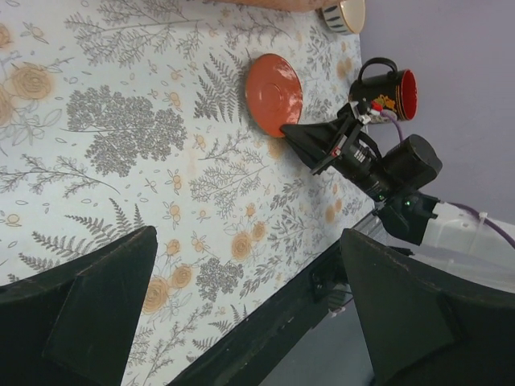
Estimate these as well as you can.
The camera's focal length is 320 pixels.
Before grasping the red plate at (272, 88), should you move the gripper right?
Yes.
Checking: how far is the red plate at (272, 88) from my camera right now, in cm? Round it.
48 centimetres.
